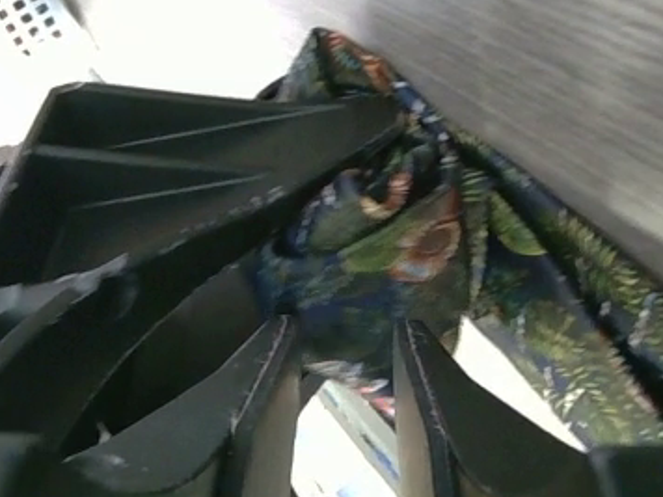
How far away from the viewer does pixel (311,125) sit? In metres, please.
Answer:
0.160 m
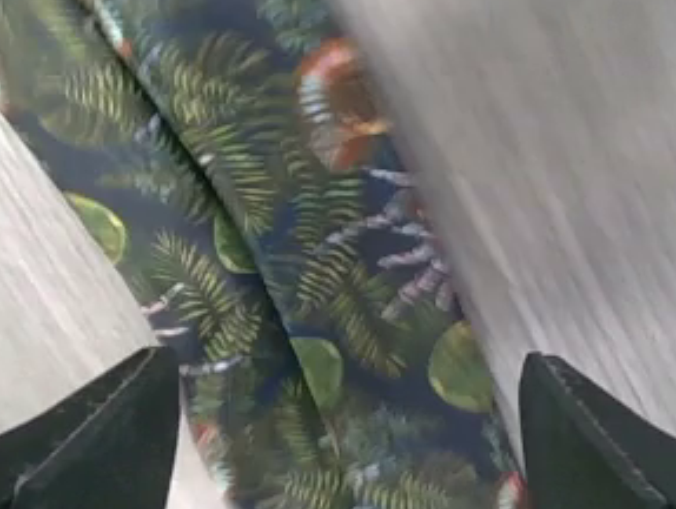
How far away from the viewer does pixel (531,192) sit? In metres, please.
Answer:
0.175 m
